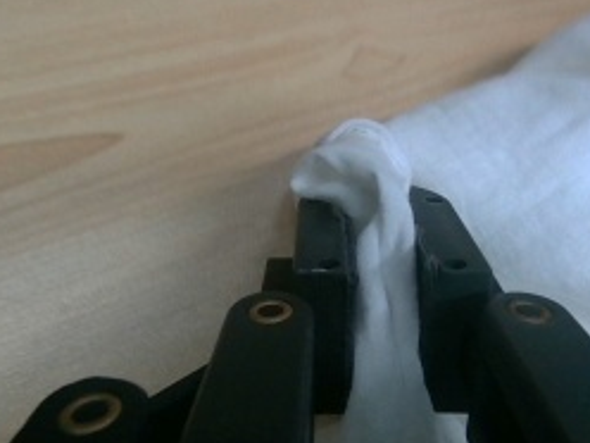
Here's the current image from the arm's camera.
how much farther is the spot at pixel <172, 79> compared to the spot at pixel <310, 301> ~5.7 centimetres.
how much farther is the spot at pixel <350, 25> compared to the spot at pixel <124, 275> ~4.0 centimetres.
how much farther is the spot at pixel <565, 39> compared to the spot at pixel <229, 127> ~3.1 centimetres.
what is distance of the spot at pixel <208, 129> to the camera ~13.2 centimetres.
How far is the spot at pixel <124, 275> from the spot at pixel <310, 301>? ~5.2 centimetres.
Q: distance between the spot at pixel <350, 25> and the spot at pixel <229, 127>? ~5.3 centimetres.
